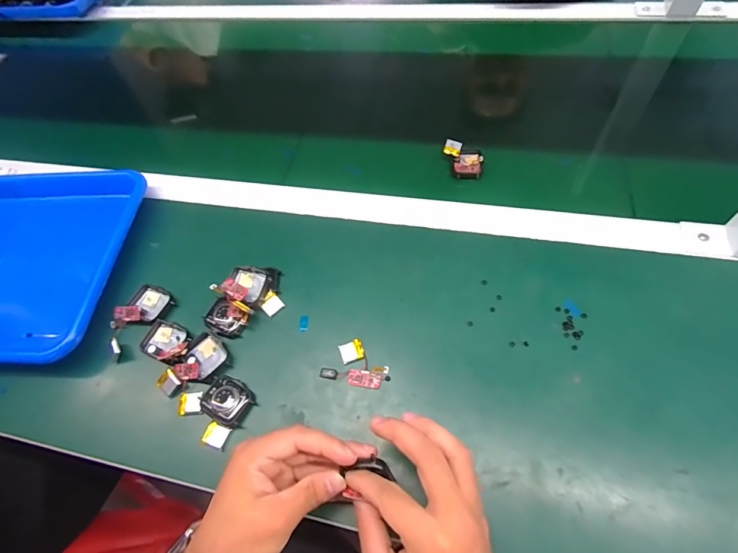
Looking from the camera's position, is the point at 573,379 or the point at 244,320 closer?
the point at 573,379

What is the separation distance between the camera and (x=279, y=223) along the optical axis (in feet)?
1.563

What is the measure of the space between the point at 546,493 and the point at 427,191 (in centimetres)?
33.4

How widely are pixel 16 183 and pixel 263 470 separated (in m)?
0.507

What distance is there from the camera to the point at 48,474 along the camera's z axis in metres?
0.573

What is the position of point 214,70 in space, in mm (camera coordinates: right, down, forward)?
(-493, -657, 1284)

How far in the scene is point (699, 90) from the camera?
59.8cm

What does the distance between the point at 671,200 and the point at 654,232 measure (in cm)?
6.0

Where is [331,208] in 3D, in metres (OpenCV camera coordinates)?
(-0.044, -0.081, 0.483)

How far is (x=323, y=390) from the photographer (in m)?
0.372

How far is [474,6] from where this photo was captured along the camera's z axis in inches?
26.33

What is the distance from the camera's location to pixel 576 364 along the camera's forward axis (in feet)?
1.176

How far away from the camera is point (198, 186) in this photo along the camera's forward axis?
20.38 inches

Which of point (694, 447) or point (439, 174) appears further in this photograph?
point (439, 174)

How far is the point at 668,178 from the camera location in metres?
0.452

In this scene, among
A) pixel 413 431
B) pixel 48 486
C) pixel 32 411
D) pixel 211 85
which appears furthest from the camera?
pixel 211 85

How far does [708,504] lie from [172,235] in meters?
0.569

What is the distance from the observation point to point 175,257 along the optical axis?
1.547 feet

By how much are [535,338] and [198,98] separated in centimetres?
133.6

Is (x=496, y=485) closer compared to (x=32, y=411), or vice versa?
(x=496, y=485)

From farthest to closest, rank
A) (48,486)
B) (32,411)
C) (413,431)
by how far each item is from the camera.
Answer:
(48,486), (32,411), (413,431)

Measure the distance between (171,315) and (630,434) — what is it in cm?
44.1

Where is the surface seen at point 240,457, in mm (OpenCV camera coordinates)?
(-91, 128, 284)
